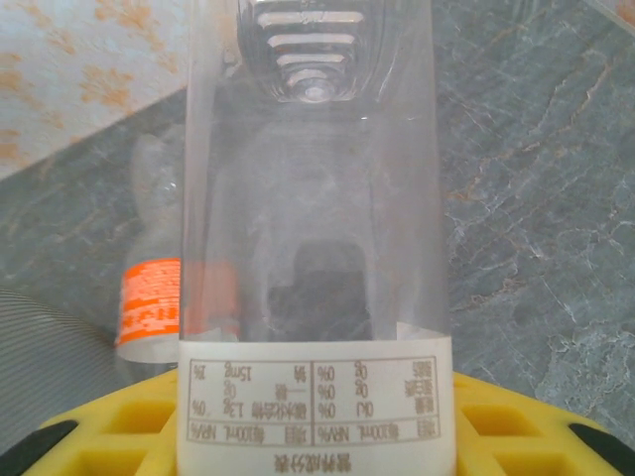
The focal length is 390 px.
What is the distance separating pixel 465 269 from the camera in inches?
10.32

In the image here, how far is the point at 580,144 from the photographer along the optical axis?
28.0 cm

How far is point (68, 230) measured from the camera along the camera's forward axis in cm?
38.0

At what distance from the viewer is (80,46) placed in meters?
0.371

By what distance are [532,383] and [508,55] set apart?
0.886ft

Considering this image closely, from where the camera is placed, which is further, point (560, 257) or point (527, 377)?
point (560, 257)

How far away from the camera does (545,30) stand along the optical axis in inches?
13.23

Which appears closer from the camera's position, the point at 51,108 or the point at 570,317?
the point at 570,317

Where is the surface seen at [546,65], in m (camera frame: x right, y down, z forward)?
(0.187, -0.140, 0.319)

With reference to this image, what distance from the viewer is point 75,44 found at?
368mm

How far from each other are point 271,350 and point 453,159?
11.14 inches

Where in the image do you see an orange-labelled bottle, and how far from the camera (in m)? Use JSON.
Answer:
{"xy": [154, 298], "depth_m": 0.233}

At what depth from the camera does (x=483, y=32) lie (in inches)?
13.92

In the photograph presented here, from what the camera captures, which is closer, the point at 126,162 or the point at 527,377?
the point at 527,377

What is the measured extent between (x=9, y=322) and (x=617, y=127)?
1.321ft

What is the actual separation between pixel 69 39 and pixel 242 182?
40.9cm

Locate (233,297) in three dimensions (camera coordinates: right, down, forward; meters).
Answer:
(-0.014, 0.010, 0.063)

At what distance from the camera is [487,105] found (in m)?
0.317

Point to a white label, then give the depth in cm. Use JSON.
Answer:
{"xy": [316, 407], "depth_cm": 5.0}
